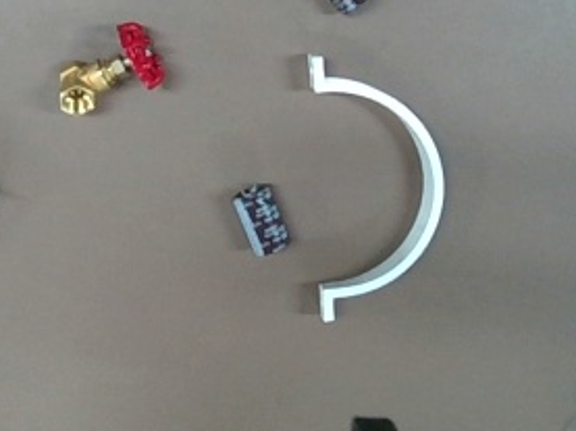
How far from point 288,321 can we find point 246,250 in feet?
0.217

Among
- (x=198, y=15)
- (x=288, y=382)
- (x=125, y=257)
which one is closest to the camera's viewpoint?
(x=198, y=15)

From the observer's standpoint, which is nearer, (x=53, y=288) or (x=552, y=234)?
(x=53, y=288)

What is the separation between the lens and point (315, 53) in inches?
23.41

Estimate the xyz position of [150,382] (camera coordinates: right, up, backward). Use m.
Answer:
(-0.110, -0.132, -0.641)

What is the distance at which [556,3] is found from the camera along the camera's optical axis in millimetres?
609

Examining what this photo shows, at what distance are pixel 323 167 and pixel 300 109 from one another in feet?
0.156

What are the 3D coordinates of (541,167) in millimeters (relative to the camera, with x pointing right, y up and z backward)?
(187, 37, -638)

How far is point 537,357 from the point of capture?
0.676m

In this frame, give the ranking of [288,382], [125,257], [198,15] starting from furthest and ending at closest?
[288,382], [125,257], [198,15]

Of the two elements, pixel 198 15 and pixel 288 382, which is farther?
pixel 288 382

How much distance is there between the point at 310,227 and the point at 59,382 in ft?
0.765

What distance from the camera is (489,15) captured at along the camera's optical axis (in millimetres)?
605

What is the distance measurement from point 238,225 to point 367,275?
10.4 cm

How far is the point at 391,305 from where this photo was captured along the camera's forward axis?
65.0 centimetres

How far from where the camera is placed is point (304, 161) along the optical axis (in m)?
0.613

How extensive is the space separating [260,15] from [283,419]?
31.8cm

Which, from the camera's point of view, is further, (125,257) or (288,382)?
(288,382)

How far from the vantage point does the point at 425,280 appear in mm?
649

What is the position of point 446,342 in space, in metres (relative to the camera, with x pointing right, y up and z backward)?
(0.120, -0.098, -0.663)

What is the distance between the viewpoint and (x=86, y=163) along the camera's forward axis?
1.943 feet

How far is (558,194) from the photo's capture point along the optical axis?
645 mm

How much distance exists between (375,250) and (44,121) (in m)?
0.270
